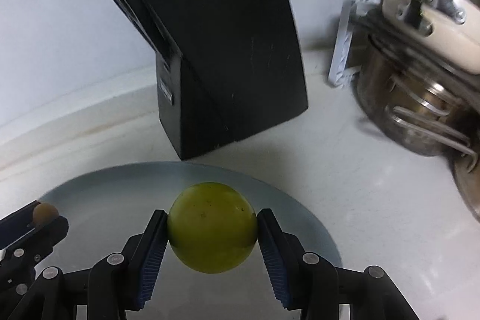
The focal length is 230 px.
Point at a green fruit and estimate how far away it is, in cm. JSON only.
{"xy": [211, 223], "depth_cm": 9.7}
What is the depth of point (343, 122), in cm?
27.1
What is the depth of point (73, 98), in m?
0.259
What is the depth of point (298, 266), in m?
0.069
